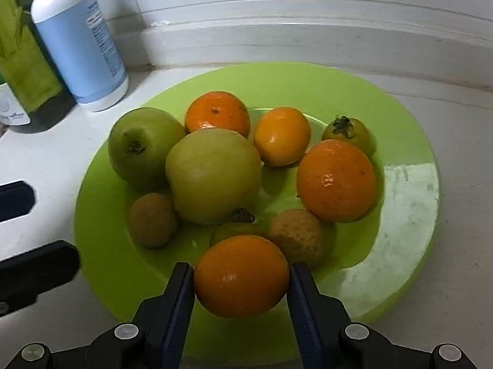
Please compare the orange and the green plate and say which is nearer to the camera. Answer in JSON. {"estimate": "orange"}
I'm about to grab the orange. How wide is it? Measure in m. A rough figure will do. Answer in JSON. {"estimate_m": 0.03}
